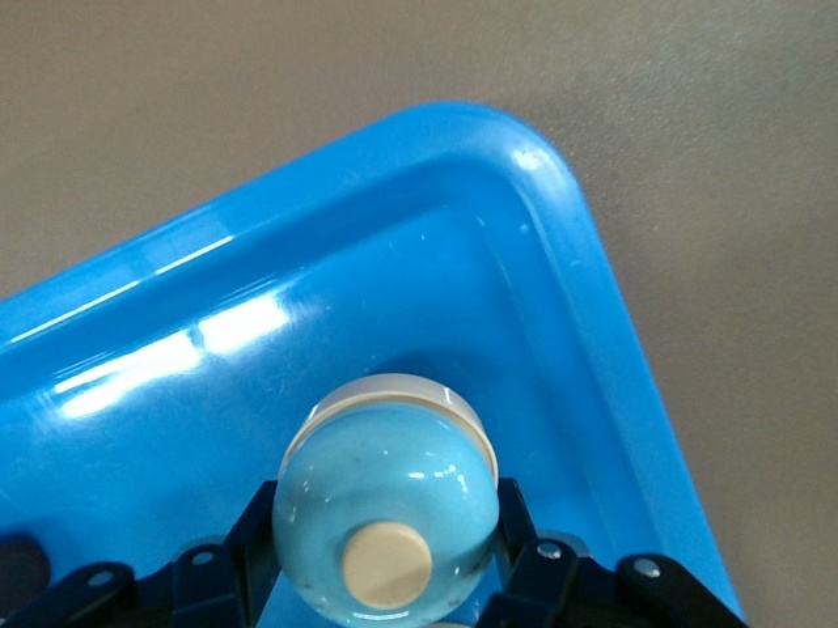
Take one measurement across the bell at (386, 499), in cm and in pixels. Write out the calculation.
Actual size ≈ 5.6 cm
Endpoints: (273, 502), (497, 498)
Size in the image = sqrt((497 - 273)^2 + (502 - 498)^2) = 224 px
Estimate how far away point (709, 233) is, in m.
0.156
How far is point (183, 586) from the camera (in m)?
0.101
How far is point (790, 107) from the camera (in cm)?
14.9
